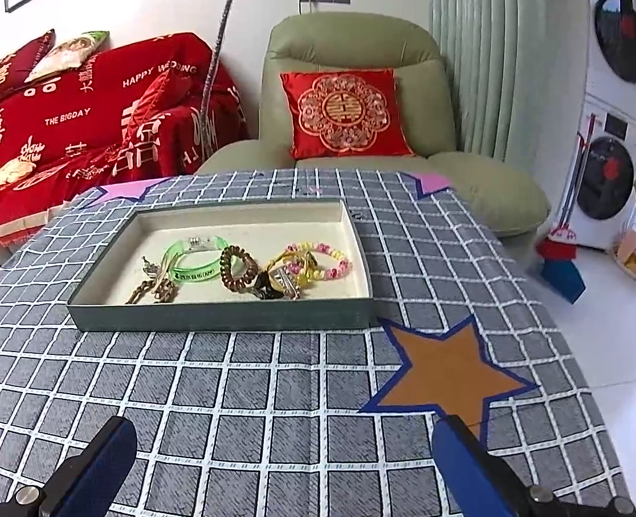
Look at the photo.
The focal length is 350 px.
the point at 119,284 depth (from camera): 14.0 inches
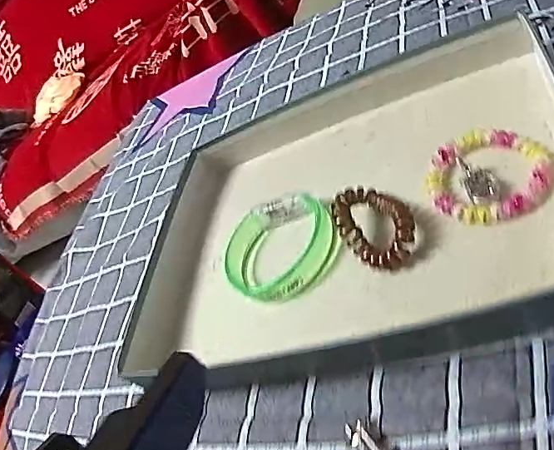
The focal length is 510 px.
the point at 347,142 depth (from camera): 14.3 inches
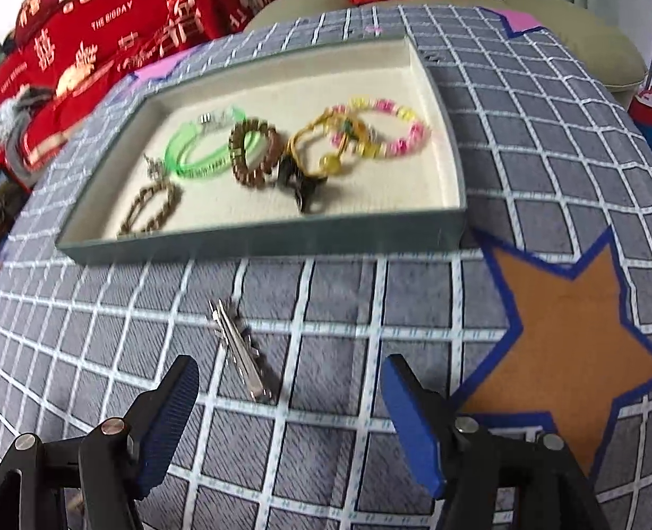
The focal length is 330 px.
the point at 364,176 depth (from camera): 7.8 inches
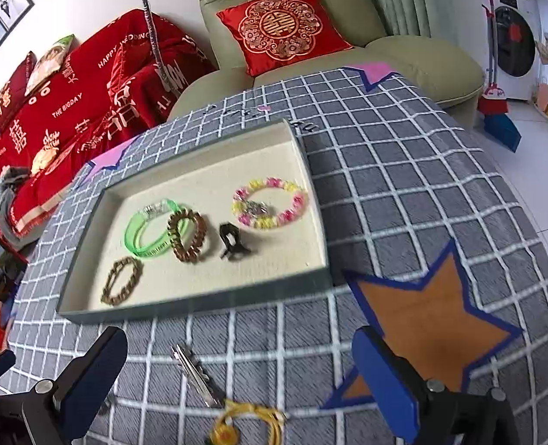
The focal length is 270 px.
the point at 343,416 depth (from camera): 5.2 inches
